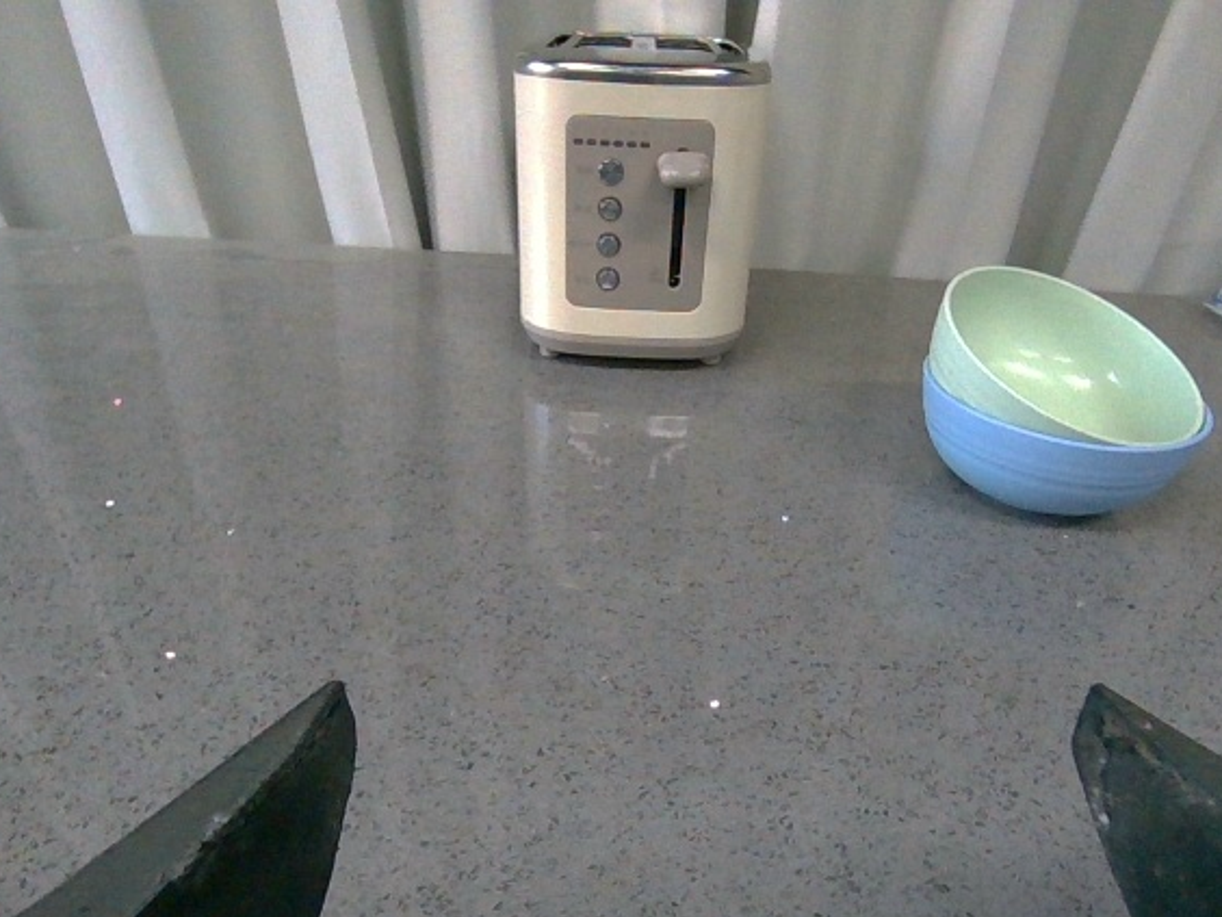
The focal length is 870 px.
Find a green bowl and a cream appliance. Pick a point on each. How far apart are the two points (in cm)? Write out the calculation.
Green bowl: at (1038, 352), depth ≈ 47.7 cm
Cream appliance: at (638, 124), depth ≈ 48.3 cm
Gap in the image plane ≈ 25.7 cm
Depth gap = 48.3 - 47.7 = 0.6 cm
Total distance = sqrt(gap in the image plane^2 + depth gap^2) = sqrt(25.7^2 + 0.6^2) = 25.7 cm
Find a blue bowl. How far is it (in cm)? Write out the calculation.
Pixel: (1032, 471)
Edges: (929, 427), (1179, 470)
Apparent size = sqrt((1179 - 929)^2 + (470 - 427)^2) = 254 px
Actual size ≈ 11.3 cm
Distance = focal length * actual size / apparent size = 870 * 11.3 / 254 = 38.7 cm
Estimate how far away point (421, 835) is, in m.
0.26
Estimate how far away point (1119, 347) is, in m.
0.46
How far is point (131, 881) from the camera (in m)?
0.07
